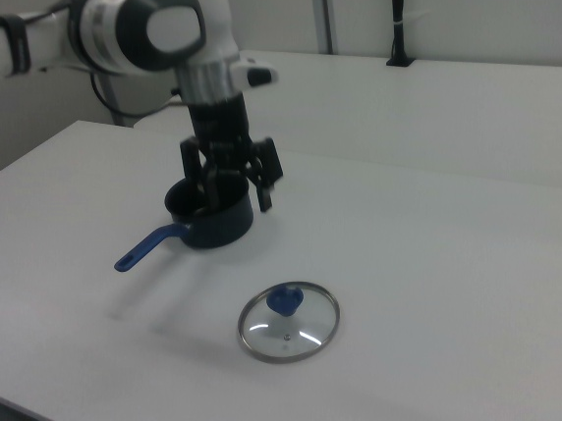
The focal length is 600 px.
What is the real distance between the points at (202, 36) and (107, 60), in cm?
11.2
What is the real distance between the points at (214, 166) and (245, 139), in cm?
6.8
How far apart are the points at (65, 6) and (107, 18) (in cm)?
9.7
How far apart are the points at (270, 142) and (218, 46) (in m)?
0.143
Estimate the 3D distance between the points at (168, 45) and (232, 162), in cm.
19.6
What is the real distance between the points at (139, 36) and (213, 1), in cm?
11.7
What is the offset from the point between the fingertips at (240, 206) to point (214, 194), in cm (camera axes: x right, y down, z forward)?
-4.0, -1.7, 1.7
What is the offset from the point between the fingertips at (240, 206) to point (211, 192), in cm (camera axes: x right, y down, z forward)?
-4.3, -2.0, 1.0
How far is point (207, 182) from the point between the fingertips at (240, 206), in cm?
5.9
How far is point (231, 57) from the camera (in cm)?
75.2
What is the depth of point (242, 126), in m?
0.791
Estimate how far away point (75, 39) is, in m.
0.695
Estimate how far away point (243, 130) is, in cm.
79.4
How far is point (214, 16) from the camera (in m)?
0.722
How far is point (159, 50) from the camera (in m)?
0.660
